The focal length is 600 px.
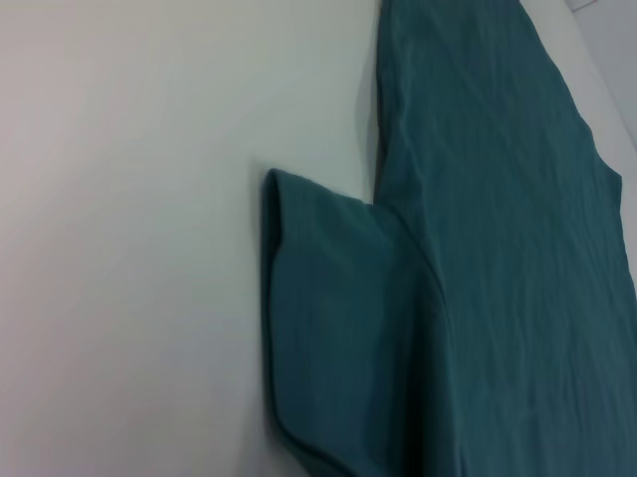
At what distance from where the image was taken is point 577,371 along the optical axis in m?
0.450

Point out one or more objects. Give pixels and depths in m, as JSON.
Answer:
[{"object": "white table", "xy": [129, 249], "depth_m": 0.161}]

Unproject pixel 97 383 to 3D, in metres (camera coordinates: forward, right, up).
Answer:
(0.144, -0.050, -0.033)

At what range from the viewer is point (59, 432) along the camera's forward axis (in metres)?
0.133

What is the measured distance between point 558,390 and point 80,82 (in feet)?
1.176

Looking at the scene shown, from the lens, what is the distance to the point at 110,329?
0.493ft

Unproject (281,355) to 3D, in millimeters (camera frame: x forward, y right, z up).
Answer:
(197, -10, -37)

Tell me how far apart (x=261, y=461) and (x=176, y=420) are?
0.111 feet

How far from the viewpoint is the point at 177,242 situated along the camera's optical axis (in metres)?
0.175

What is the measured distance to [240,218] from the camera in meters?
0.199

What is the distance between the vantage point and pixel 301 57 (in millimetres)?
258

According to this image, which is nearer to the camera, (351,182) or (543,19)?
(351,182)

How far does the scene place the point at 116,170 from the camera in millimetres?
164

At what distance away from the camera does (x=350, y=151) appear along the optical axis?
271 millimetres

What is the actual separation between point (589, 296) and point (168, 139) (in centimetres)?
46.6

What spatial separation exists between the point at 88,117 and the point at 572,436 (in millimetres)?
368

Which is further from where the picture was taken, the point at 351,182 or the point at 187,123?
the point at 351,182

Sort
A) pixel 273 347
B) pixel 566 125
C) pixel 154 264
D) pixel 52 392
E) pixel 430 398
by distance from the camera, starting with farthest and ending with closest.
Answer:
pixel 566 125
pixel 430 398
pixel 273 347
pixel 154 264
pixel 52 392
